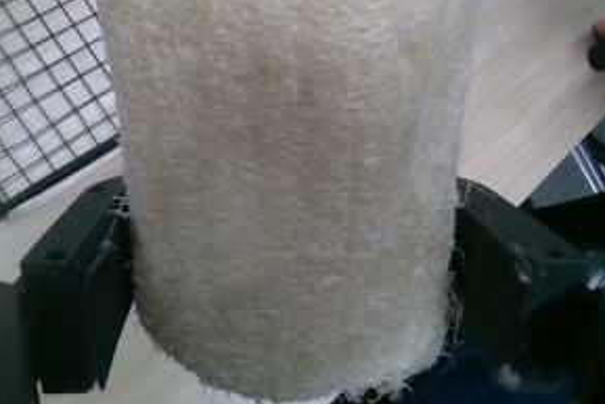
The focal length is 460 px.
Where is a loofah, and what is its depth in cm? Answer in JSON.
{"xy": [289, 28], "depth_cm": 5.7}
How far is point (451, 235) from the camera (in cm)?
7.8
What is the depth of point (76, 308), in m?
0.067
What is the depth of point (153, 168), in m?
0.071
